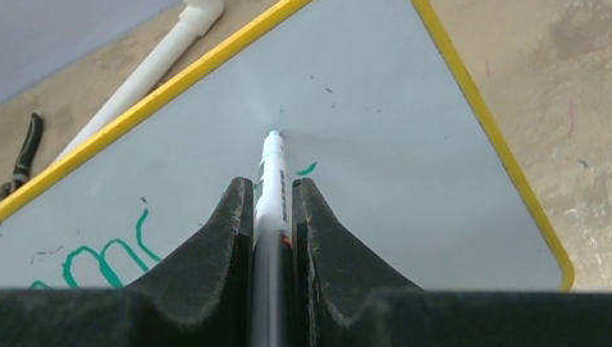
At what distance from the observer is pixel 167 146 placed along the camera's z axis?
219mm

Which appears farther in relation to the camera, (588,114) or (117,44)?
(117,44)

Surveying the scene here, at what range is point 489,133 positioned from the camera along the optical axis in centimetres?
23.9

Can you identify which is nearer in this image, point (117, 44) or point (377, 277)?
point (377, 277)

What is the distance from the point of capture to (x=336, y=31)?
208 mm

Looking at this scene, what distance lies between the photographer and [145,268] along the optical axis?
0.799ft

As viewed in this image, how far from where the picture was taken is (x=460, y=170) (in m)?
0.245

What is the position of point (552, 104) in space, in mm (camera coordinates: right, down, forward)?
(163, -46, 374)

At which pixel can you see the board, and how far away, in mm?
[368,112], 225 mm

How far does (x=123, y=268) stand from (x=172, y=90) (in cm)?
8.5

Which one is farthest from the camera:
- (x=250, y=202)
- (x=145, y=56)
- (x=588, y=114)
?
(x=145, y=56)

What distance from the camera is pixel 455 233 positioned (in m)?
0.260

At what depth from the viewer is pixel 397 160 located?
0.782 feet

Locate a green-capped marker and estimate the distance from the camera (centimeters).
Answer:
(270, 240), 12.1 centimeters

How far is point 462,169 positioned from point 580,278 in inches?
4.91

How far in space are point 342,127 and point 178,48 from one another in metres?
0.403

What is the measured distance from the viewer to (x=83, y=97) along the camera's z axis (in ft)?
2.142

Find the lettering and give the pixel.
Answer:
(105,269)

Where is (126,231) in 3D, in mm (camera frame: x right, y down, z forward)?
(-76, 24, 233)

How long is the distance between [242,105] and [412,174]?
8.0 centimetres
